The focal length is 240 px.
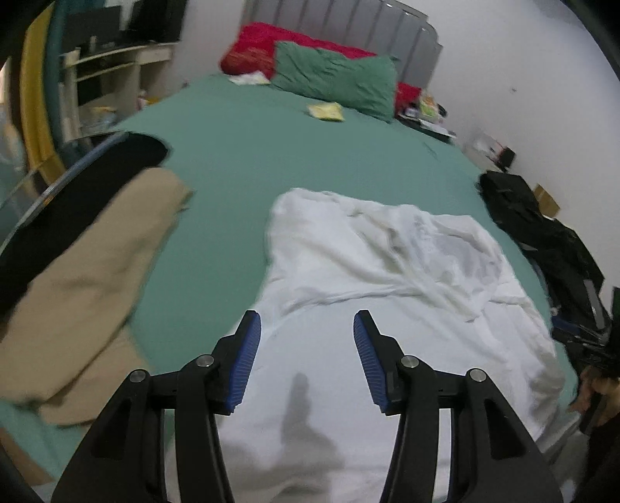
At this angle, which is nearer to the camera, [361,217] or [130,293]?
[130,293]

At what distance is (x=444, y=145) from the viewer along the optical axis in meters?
1.012

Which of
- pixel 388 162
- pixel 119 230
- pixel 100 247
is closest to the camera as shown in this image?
pixel 100 247

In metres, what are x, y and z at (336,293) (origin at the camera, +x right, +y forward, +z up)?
(0.029, 0.234, -0.040)

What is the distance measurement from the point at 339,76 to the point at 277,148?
0.773m

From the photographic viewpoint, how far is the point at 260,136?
1.572 feet

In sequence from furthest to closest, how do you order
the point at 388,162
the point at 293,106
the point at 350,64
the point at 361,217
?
the point at 350,64, the point at 293,106, the point at 388,162, the point at 361,217

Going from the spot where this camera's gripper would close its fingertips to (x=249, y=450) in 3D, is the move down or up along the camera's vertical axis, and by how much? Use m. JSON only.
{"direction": "down", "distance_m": 0.097}

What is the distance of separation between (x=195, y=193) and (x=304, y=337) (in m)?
0.243

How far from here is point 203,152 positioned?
38.3cm

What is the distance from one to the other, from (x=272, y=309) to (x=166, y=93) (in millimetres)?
1875

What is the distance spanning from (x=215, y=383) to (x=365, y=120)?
1.016 meters

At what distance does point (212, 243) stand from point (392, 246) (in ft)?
0.724

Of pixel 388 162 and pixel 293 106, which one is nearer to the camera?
pixel 388 162

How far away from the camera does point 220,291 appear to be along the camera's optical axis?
0.214 meters

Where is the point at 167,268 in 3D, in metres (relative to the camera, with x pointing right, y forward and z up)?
(-0.142, 0.214, -0.015)

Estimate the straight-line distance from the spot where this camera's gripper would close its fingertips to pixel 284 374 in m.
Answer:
0.069

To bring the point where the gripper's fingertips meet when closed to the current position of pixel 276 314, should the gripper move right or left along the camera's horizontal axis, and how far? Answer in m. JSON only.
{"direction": "left", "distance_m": 0.026}

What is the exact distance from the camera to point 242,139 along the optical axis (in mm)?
447

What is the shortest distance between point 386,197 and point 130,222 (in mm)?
398

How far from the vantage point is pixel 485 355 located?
21.7 cm

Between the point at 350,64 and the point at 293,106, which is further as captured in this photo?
the point at 350,64

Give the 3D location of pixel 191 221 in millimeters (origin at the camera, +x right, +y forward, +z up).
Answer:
(-139, 264, 38)

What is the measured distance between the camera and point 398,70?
127.9 centimetres

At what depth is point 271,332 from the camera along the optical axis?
7.39 inches

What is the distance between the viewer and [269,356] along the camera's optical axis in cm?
17.3

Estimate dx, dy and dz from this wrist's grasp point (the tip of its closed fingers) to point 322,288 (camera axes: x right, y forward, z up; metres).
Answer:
(0.016, 0.103, 0.000)
